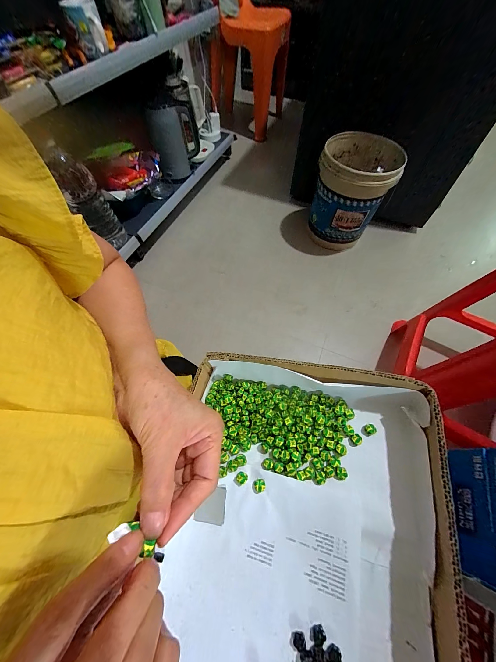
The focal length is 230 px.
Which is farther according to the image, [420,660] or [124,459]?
[420,660]

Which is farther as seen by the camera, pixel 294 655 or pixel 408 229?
pixel 408 229

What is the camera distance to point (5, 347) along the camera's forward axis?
121 mm

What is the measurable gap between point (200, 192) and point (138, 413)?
117.9cm

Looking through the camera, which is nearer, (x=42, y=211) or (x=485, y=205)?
(x=42, y=211)

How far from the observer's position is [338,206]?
0.84 metres

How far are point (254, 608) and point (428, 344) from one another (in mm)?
922

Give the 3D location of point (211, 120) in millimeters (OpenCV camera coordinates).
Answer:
(-174, -1012, 1117)

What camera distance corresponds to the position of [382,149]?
83.9cm

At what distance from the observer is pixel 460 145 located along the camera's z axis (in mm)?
800

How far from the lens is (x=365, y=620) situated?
218 mm

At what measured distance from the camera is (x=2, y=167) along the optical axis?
0.12 metres

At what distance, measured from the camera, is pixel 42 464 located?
0.13 m

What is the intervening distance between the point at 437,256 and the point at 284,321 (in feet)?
2.47

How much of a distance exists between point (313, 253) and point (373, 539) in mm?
1015

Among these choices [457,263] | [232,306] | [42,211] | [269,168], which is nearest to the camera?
[42,211]

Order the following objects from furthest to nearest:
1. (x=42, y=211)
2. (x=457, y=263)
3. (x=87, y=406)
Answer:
(x=457, y=263) → (x=87, y=406) → (x=42, y=211)

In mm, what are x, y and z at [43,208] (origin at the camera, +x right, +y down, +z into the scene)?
(-113, -68, 128)

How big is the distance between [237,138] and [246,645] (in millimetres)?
1585

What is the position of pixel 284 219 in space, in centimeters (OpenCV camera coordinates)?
(16.5, -50.9, 106.1)

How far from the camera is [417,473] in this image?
26.4 cm

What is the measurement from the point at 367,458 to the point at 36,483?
0.31 m

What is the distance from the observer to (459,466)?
0.46 m
